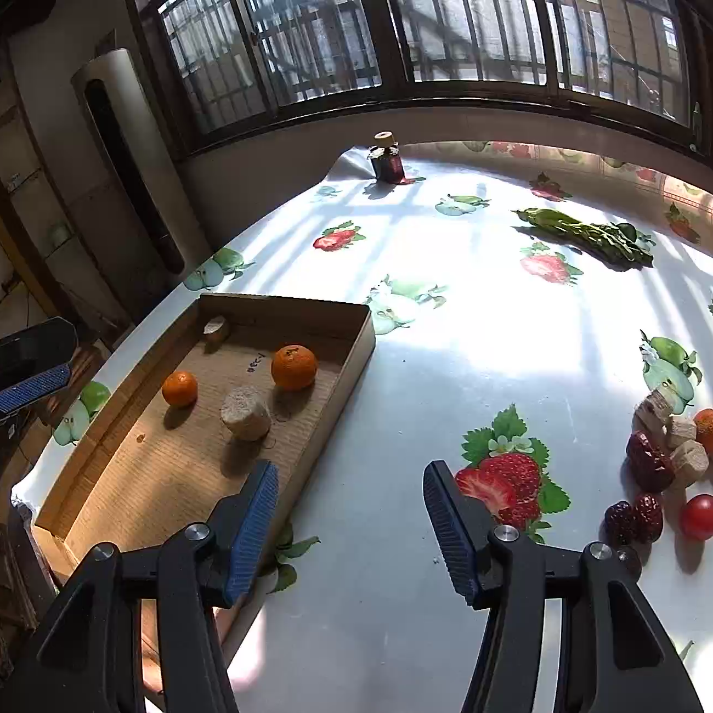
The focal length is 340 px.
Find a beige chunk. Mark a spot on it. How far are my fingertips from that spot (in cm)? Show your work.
Where the fingertips would meet: pixel (351, 471), depth ≈ 12.9 cm
Beige chunk: pixel (245, 417), depth ≈ 21.5 cm
Forward = object depth − fingertip depth = 21.5 − 12.9 = 8.6 cm
Right of the fingertips ≈ -6.9 cm
Down from the fingertips ≈ -1.1 cm
Straight-line distance = √(forward² + right² + down²) = √(8.6² + (-6.9)² + (-1.1)²) = 11.1 cm
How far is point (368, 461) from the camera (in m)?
0.21
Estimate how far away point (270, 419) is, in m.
0.24
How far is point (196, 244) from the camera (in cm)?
176.3
